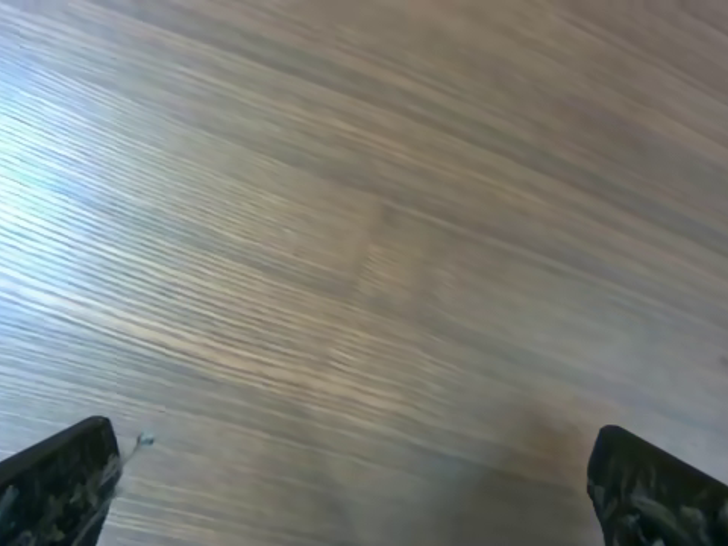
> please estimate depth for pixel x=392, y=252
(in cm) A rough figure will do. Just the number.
24
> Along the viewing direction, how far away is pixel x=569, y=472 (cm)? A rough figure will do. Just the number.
25
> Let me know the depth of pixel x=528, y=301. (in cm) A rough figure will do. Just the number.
26
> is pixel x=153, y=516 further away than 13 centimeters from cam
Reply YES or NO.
YES.
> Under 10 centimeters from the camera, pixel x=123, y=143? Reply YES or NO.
NO.
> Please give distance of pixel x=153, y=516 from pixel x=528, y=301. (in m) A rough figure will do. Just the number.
0.20
